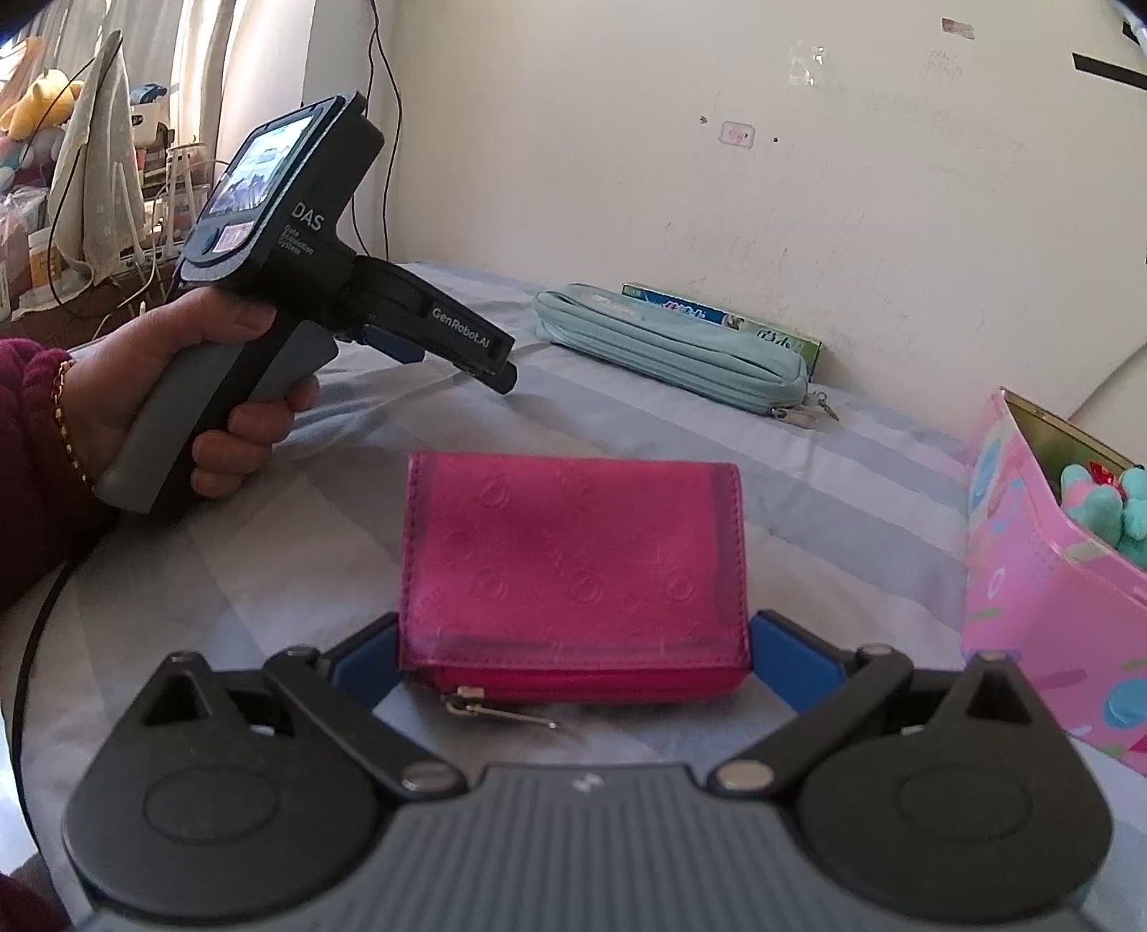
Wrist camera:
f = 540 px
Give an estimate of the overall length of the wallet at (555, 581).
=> 8.2 centimetres
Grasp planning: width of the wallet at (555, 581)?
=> 5.9 centimetres
